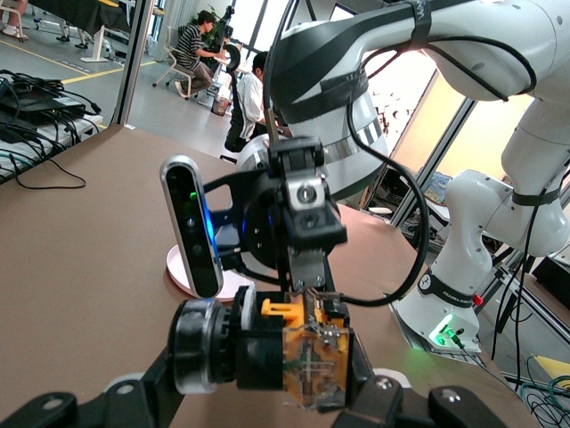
viewer distance to the spot at pixel [51, 103]: 1.03 m
distance from camera to the spot at pixel [118, 281]: 0.60 m
the spot at pixel [115, 297] distance to camera: 0.57 m
the spot at pixel [255, 333] observed depth: 0.12 m
the spot at pixel [362, 148] range from camera: 0.38 m
the spot at pixel [256, 383] depth: 0.12 m
